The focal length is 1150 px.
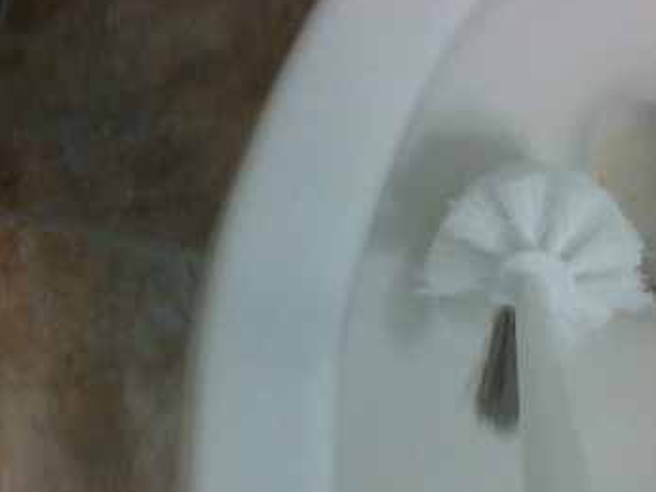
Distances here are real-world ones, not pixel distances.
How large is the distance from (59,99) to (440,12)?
0.380m

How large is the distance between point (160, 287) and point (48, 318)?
64 mm

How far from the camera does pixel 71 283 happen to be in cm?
64.4

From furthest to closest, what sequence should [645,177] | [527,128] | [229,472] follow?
1. [645,177]
2. [527,128]
3. [229,472]

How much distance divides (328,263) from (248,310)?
0.079 feet

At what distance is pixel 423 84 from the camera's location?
1.007ft

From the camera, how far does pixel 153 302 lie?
0.649 meters

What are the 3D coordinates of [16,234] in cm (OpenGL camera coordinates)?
(-17.2, 0.6, -64.0)

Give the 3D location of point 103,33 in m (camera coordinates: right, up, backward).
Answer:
(-0.124, 0.117, -0.650)

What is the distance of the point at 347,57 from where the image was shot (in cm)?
30.5

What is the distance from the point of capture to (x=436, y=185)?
1.398 feet

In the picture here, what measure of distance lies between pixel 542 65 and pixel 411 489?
0.555 feet

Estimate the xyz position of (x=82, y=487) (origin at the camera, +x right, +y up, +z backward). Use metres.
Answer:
(-0.137, -0.135, -0.639)

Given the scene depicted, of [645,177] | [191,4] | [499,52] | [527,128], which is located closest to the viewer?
[499,52]

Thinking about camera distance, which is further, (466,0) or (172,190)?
(172,190)

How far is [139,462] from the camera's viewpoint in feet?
2.105

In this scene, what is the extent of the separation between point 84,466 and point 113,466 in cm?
1.6

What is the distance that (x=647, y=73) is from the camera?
0.486m

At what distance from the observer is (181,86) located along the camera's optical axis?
65.5cm

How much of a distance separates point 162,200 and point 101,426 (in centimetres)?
13.2

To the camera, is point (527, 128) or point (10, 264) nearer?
point (527, 128)

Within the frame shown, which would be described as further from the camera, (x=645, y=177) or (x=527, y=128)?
(x=645, y=177)

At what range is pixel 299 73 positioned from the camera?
0.304 m
